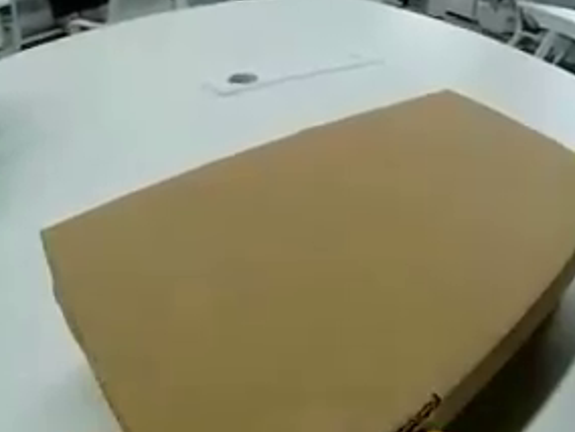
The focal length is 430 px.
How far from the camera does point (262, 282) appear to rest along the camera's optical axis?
14.3 centimetres

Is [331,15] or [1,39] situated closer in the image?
[331,15]

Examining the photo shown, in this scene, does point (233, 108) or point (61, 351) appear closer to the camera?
point (61, 351)

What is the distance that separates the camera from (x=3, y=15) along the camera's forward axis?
2.34 m

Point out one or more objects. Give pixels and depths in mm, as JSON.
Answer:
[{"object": "flat brown cardboard shoe box", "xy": [326, 276], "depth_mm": 146}]

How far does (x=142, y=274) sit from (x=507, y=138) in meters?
0.22

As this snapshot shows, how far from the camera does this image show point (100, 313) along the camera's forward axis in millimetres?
131

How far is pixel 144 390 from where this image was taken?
10.9 cm

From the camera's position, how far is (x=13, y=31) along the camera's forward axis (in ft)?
7.53

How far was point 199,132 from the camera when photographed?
0.44 metres

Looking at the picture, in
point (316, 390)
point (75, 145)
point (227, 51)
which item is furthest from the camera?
point (227, 51)

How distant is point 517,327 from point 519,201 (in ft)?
0.25

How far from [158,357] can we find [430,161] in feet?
0.53

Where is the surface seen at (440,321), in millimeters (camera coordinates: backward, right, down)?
(-130, 50, 34)

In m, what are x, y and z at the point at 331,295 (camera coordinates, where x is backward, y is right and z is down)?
(-0.139, 0.014, 0.026)

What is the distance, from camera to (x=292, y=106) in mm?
490

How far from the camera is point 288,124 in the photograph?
17.79 inches

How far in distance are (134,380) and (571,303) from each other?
0.970ft
